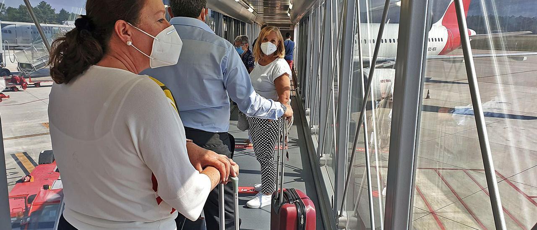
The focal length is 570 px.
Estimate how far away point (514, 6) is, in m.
1.705
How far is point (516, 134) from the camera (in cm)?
170.2
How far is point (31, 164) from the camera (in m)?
2.828
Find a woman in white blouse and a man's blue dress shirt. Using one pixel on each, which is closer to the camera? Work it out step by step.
Woman in white blouse: at (274, 89), depth ≈ 444.5 cm
Man's blue dress shirt: at (210, 80), depth ≈ 297.6 cm
Depths: 297.6 < 444.5
Answer: man's blue dress shirt
